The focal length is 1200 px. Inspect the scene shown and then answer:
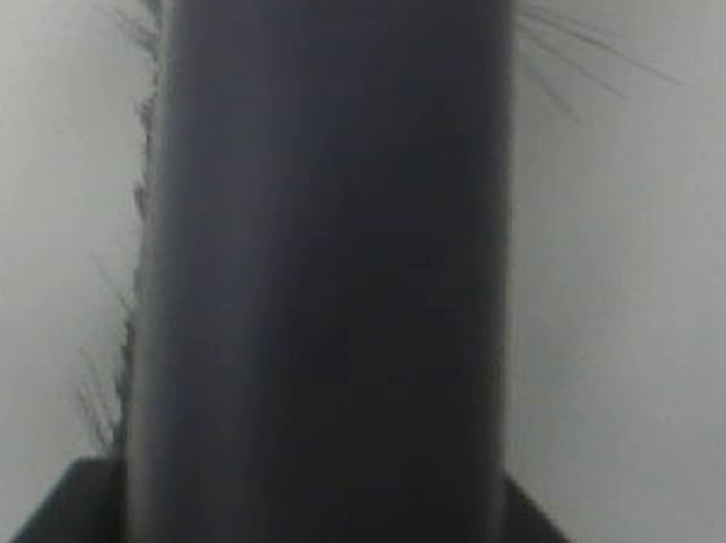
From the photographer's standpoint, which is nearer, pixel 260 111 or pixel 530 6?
pixel 260 111

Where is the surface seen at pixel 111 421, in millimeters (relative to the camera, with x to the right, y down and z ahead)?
(-40, 24, 188)

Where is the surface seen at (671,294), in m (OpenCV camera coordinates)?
(0.053, 0.004, 0.214)

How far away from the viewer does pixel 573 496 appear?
21.3 centimetres

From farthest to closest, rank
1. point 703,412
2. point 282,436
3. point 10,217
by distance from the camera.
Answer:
point 703,412
point 10,217
point 282,436

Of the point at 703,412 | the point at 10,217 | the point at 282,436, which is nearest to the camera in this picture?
the point at 282,436

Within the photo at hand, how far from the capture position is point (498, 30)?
0.096m

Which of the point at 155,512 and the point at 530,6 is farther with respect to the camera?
the point at 530,6

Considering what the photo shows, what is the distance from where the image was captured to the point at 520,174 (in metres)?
0.203

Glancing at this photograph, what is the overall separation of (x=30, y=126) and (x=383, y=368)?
0.354 feet

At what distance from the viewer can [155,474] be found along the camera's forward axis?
9.2 cm

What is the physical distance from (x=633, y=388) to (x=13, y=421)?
0.344ft

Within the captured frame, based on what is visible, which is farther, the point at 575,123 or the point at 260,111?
the point at 575,123

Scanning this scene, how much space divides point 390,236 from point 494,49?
1.8 cm

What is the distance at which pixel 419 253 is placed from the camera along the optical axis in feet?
0.296

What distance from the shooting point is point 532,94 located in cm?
20.3

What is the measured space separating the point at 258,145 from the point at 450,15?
1.8 cm

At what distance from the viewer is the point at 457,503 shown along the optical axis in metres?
0.092

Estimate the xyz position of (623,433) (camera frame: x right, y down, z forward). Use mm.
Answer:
(45, 28, 214)

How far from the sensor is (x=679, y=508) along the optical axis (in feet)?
0.721

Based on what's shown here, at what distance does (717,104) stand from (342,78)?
138 mm

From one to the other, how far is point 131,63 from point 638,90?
0.282 feet

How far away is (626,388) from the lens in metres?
0.213
